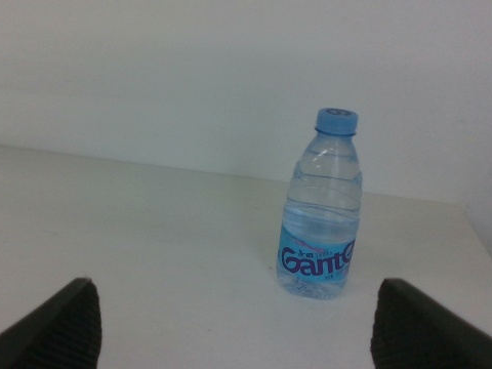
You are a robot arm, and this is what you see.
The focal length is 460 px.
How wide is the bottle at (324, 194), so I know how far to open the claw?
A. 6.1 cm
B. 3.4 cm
A
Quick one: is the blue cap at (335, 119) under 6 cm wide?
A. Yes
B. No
A
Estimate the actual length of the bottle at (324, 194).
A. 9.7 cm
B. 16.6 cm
B
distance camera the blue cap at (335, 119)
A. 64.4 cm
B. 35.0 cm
B
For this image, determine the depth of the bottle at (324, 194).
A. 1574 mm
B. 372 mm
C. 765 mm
B
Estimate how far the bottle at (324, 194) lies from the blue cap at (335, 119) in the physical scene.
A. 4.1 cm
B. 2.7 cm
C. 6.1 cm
C
